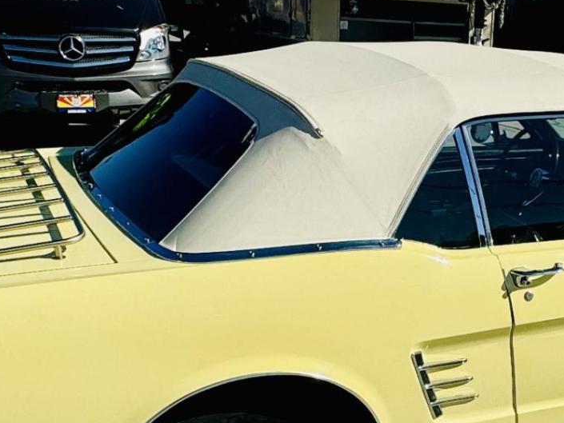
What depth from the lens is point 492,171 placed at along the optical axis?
10.3 ft

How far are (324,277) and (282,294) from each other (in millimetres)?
139

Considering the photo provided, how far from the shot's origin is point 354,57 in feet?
11.8

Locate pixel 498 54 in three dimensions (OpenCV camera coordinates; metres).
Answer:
(0.83, -0.60, 3.61)

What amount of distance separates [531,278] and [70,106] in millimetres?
6651

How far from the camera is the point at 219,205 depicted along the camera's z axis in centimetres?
276

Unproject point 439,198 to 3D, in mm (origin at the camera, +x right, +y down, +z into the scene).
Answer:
(487, -40, 2898)

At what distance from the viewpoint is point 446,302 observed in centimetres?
274

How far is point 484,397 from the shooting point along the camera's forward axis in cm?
285

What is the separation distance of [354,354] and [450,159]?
703 mm

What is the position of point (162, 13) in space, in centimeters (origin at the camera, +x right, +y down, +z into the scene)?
(-110, -187, 945)

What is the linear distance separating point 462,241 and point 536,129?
27.0 inches

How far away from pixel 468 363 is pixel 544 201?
671mm

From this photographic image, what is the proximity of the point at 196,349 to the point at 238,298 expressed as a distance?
0.18 metres

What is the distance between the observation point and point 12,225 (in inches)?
119

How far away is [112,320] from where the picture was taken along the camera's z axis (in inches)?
96.6

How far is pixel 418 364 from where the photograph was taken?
9.00 feet

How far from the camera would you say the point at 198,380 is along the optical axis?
2496mm
